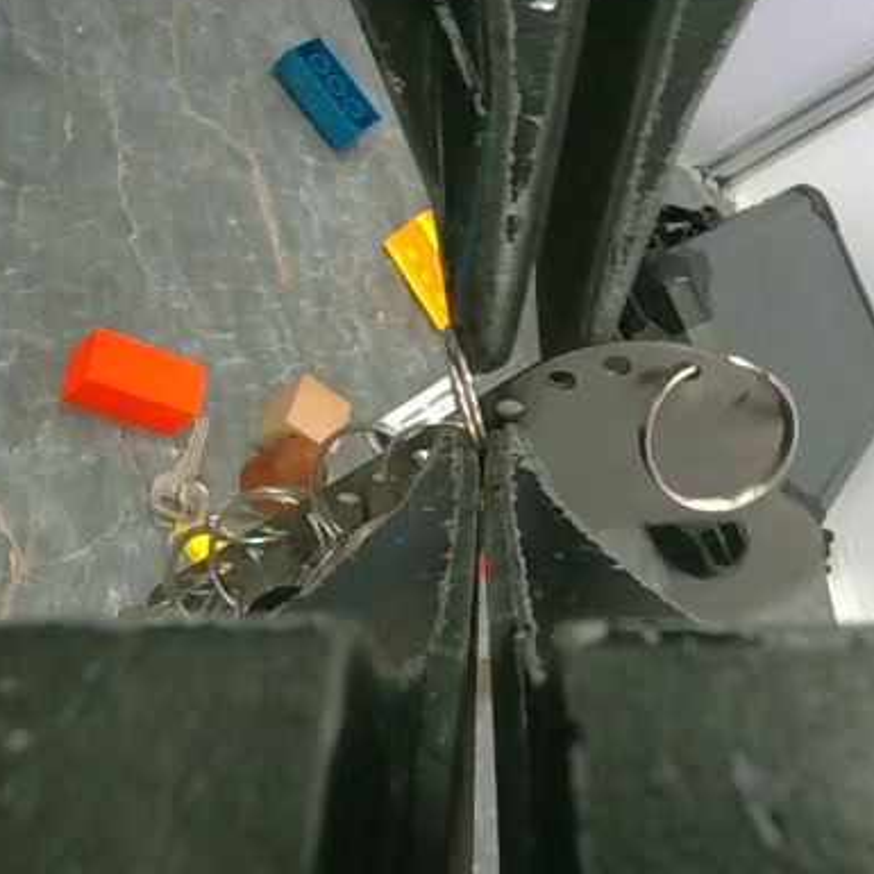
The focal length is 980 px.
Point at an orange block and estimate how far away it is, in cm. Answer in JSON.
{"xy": [135, 380], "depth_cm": 40.5}
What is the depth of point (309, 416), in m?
0.455
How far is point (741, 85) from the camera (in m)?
0.950
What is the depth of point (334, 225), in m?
0.565
